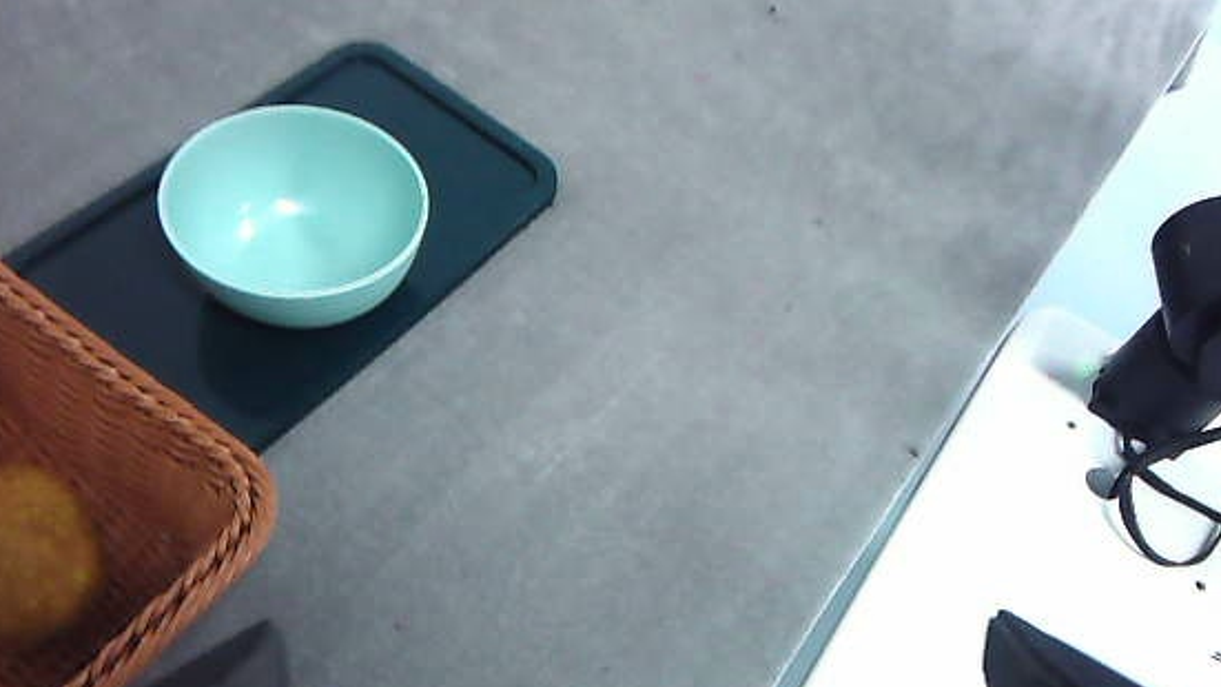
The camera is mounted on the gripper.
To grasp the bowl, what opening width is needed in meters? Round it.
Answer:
0.12 metres
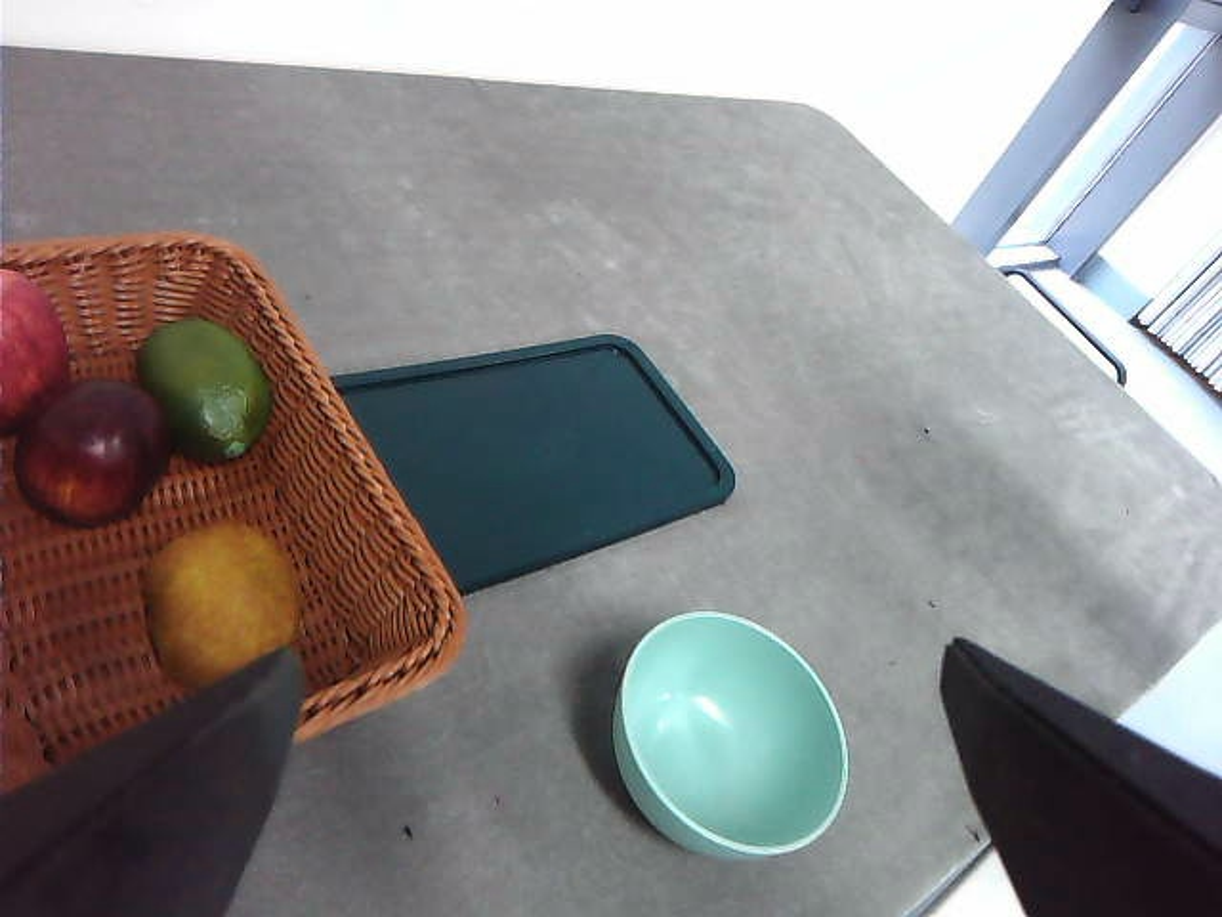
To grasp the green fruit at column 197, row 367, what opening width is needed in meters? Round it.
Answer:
0.05 metres
